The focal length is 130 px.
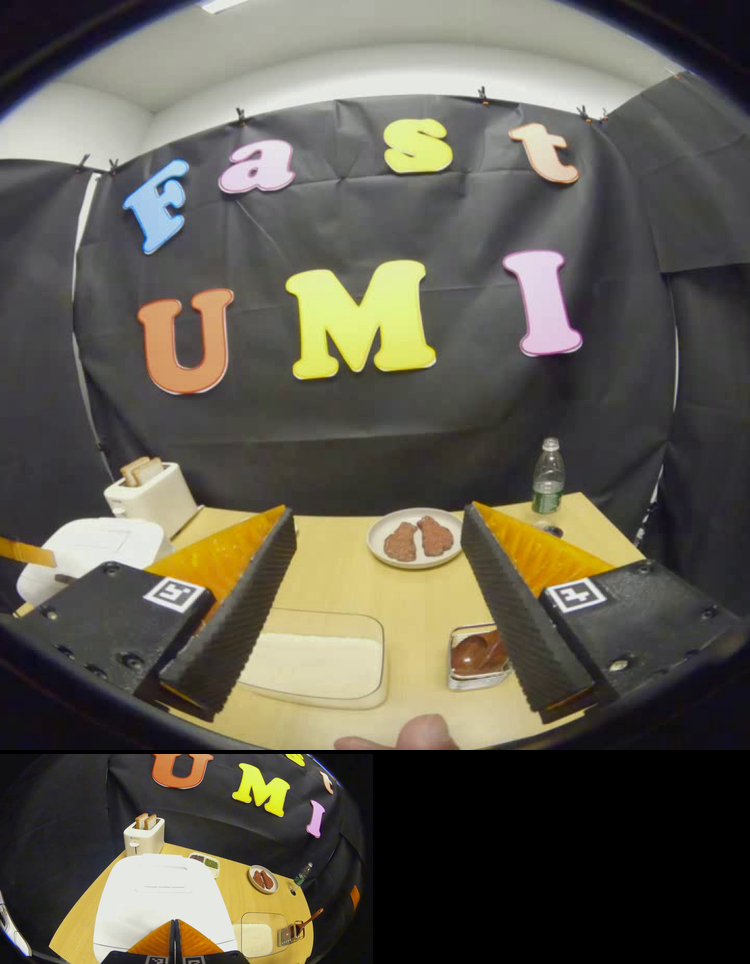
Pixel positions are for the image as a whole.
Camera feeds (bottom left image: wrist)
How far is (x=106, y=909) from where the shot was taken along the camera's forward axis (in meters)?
0.159

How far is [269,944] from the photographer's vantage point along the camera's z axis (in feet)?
0.925

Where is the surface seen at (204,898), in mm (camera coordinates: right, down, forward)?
(33, 79, 215)

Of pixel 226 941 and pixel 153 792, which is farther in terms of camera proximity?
pixel 153 792

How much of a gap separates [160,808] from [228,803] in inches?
14.50

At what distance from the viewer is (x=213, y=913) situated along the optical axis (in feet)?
0.632

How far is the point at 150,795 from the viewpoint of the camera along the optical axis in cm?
60.6

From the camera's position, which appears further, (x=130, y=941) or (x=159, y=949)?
(x=130, y=941)

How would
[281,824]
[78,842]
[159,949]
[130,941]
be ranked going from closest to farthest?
[159,949] < [130,941] < [78,842] < [281,824]

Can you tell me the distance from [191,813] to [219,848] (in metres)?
0.290

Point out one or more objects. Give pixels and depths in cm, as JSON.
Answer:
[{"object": "rice cooker", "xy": [160, 897], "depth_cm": 20.9}]

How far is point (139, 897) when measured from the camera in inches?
7.86

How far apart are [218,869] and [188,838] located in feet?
0.946

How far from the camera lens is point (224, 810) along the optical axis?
0.635 meters

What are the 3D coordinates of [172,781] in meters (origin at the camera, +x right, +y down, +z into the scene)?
(-0.064, -0.464, 0.563)

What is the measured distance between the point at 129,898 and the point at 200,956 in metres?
0.165

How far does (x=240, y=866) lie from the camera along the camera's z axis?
2.139 ft

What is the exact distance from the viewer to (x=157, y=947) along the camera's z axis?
8.4cm
